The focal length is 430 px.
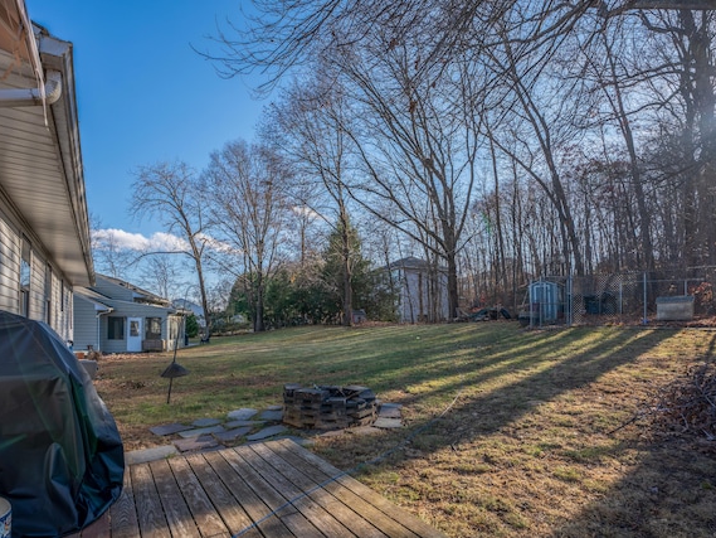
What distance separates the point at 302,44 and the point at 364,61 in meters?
1.30

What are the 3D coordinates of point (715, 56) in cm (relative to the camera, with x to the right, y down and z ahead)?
(470, -280, 574)

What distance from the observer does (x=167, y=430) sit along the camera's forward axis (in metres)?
4.52

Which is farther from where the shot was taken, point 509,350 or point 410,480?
point 509,350

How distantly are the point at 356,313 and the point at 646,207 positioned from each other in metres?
14.6

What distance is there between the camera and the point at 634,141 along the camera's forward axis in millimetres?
12476

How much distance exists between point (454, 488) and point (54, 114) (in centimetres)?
381

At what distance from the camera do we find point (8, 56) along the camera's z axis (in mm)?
2490

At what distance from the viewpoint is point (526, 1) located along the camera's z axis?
378 cm

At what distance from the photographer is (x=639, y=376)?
624cm

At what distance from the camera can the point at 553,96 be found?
505 cm

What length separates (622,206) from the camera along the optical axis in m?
13.6

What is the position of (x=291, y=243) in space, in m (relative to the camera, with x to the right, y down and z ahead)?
(-4.06, -1.53, 26.30)

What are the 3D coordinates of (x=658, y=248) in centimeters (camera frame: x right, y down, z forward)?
(1086, -73, 1577)

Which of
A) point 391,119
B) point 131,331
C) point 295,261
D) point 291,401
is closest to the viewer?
point 291,401

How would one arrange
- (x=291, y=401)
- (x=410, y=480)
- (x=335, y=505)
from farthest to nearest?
(x=291, y=401) > (x=410, y=480) > (x=335, y=505)

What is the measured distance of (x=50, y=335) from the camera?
91.6 inches

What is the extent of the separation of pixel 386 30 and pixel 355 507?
3.60 meters

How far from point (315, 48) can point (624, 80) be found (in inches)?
137

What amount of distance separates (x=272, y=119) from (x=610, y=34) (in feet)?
53.7

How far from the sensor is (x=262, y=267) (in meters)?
28.0

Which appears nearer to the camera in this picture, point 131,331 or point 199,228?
point 131,331
